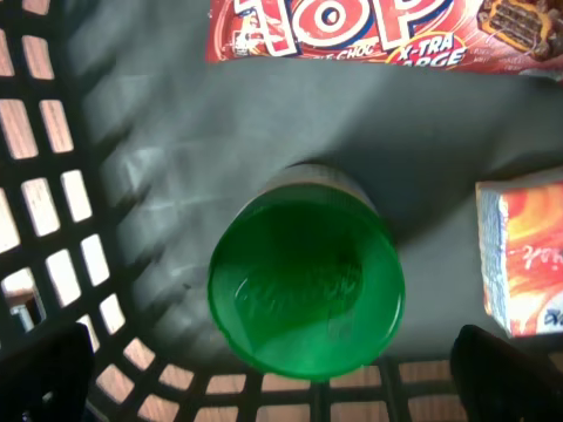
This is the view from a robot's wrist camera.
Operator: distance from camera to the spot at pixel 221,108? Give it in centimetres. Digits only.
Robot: 19.6
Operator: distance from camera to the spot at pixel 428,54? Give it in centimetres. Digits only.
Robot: 16.4
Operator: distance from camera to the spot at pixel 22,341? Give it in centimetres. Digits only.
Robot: 15.3
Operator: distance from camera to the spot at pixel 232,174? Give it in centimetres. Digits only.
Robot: 20.4
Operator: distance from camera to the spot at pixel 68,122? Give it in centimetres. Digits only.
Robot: 18.8
